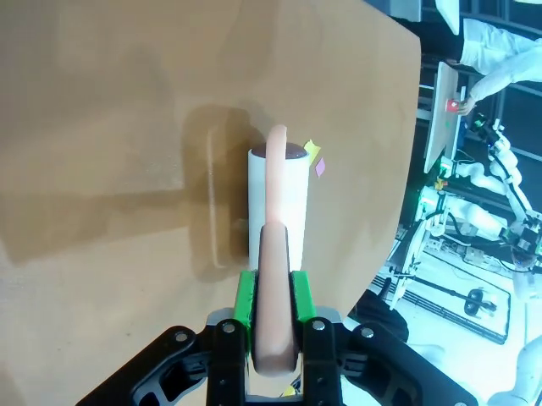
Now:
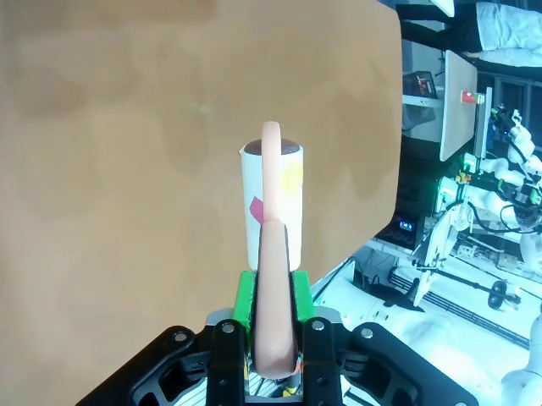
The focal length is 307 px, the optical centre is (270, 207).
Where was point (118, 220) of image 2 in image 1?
hidden
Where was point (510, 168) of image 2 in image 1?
[486, 174]
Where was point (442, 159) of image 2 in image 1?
[426, 171]
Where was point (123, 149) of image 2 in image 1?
[154, 311]
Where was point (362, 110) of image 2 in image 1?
[386, 161]
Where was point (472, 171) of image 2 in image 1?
[448, 175]
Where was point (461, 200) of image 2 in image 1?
[442, 211]
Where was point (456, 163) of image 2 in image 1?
[434, 170]
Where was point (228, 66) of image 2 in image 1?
hidden
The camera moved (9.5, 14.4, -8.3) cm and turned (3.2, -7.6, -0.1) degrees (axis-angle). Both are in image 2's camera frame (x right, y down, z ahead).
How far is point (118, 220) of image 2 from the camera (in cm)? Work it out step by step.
Same point in image 1: hidden, so can't triangulate
Depth by eye ≈ 29.9 cm
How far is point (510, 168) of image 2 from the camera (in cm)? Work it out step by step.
Same point in image 1: (486, 174)
Lens distortion: too large to triangulate
Depth by eye ≈ 181.9 cm
